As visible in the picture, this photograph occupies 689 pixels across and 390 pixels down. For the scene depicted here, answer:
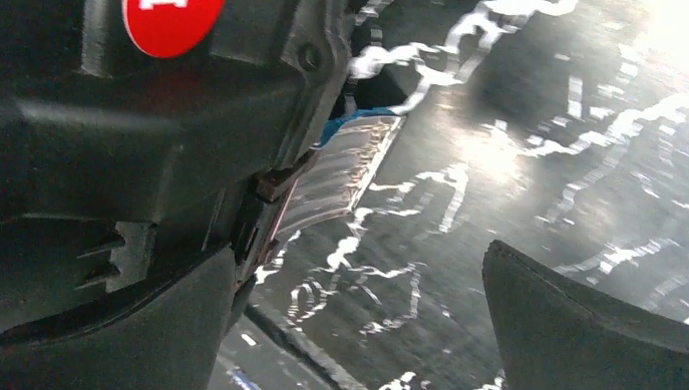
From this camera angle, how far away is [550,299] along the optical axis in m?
0.09

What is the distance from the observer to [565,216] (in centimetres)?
21.1

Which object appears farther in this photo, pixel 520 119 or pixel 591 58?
pixel 520 119

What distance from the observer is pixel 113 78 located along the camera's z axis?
9.2 centimetres

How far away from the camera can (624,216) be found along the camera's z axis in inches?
7.87

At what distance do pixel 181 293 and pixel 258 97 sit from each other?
0.169 ft

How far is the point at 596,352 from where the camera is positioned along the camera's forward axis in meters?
0.07

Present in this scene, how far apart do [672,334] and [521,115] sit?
0.15 m

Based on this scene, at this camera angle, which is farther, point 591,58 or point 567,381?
point 591,58

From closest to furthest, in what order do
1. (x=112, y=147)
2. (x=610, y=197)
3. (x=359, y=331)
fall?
(x=112, y=147)
(x=610, y=197)
(x=359, y=331)

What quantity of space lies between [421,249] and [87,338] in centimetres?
19.9

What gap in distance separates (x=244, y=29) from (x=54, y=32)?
0.04 m

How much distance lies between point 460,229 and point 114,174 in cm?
18.3

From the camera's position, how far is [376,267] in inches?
10.58

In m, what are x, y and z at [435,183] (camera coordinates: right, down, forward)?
(0.049, -0.006, 0.230)

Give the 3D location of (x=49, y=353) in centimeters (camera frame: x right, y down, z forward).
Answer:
(-4.2, 2.2, 6.3)

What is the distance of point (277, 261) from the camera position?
298 millimetres

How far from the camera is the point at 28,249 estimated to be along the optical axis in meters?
0.10

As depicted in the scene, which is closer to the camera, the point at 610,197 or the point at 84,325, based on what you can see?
the point at 84,325

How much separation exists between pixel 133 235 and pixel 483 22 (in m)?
0.16

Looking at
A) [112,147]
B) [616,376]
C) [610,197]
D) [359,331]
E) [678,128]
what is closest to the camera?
[616,376]

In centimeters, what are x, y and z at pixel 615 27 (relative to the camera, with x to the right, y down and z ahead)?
(11.0, -6.8, 17.0)

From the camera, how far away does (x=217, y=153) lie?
0.354 feet
